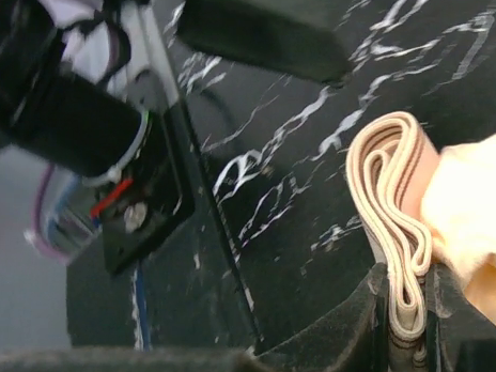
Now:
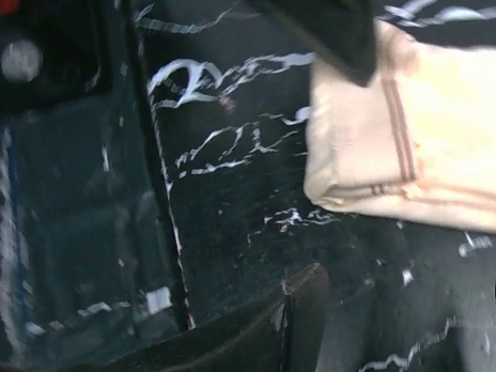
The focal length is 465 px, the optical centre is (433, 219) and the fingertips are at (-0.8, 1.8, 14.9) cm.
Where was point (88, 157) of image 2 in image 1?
[186, 267]
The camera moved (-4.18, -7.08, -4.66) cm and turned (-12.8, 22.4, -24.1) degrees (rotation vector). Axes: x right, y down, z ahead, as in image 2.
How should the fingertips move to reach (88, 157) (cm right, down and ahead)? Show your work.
Same point in image 1: (186, 267)
Lens distortion: small
With the camera's turn undone = (186, 267) rotated by (12.8, -22.4, 24.1) degrees = (-110, -38)
Parallax in x = -110 - 88 = -198 px
Pixels from centre = -110 - 433 = -543 px
Depth = (focal length * move right - pixels from centre * move ahead) / parallax = (465 * (-4.18) - (-543) * (-4.66)) / (-198) = (-1943.7 - 2530.38) / (-198) = -4474.08 / (-198) = 22.6 cm
Right of the camera ~ -17.0 cm
Down from the camera ~ -3.1 cm
Offset = (right, down, depth) - fingertips = (-17.0, -3.1, 22.6) - (-0.8, 1.8, 14.9) = (-16.2, -4.9, 7.7) cm
Is that point where the fingertips would close? no
